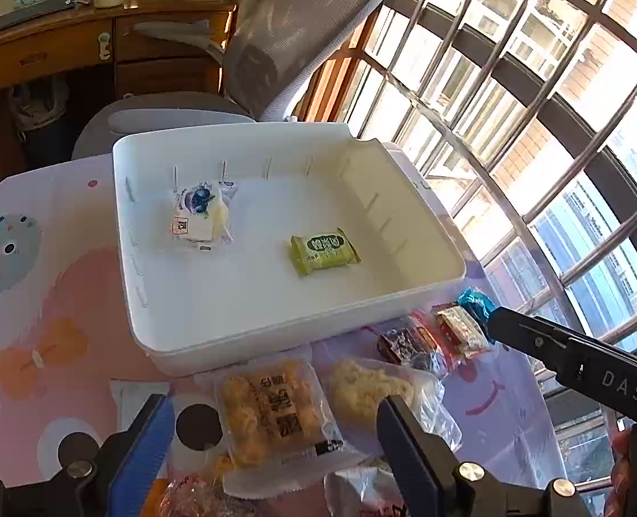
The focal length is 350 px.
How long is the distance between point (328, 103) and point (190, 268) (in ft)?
2.471

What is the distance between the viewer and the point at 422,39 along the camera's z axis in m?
0.628

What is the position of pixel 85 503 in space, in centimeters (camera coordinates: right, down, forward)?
(-5.3, 5.6, 5.2)

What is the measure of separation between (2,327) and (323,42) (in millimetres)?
583

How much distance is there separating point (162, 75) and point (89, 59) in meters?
0.238

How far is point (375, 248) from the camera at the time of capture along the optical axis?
436 mm

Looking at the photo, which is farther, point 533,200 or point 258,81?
point 258,81

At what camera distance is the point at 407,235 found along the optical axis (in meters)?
0.408

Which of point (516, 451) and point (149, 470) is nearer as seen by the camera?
point (149, 470)

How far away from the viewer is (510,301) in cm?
55.8

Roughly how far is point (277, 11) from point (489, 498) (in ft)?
2.870

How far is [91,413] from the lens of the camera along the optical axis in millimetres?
227

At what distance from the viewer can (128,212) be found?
0.338m

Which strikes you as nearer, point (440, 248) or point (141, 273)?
point (141, 273)

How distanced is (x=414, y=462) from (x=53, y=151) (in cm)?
159.8

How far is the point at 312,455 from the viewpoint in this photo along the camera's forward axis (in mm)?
217

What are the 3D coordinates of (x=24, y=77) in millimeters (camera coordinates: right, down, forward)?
(-794, -577, 628)

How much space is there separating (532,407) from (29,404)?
0.583 m

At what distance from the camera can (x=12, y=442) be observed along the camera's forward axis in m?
0.181

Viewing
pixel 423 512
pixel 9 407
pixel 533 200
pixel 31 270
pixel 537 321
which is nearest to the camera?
pixel 423 512

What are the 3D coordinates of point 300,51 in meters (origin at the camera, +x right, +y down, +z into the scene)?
(-0.019, -0.378, 0.551)

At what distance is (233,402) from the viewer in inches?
9.36

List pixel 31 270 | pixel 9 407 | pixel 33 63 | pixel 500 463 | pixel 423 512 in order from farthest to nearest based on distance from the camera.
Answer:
pixel 33 63, pixel 500 463, pixel 31 270, pixel 9 407, pixel 423 512
